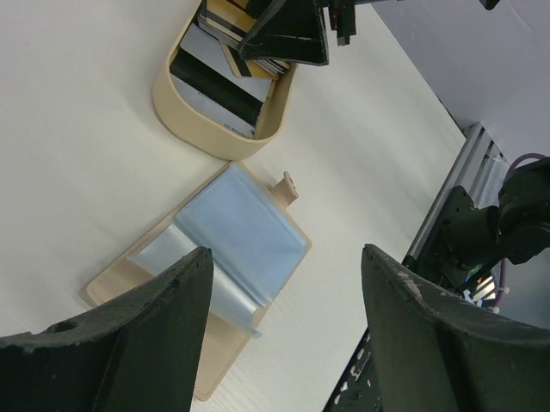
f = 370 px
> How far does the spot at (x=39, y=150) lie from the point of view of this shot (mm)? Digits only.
240
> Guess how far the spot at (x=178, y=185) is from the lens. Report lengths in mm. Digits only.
285
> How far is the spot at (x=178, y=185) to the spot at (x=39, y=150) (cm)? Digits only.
9.1
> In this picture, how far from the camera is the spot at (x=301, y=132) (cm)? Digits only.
38.2
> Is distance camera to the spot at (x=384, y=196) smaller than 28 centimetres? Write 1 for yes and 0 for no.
0
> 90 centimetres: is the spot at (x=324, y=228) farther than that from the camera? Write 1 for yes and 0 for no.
0
